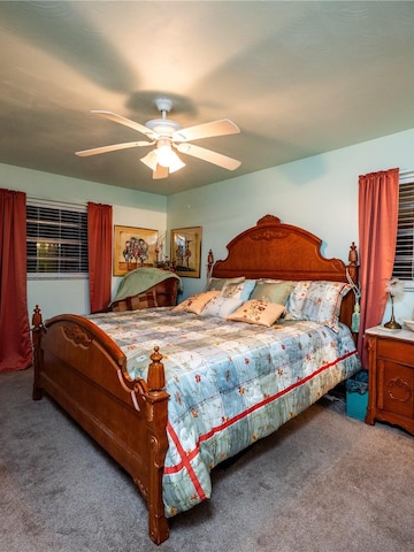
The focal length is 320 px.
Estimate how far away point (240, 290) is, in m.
3.561
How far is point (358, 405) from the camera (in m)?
2.778
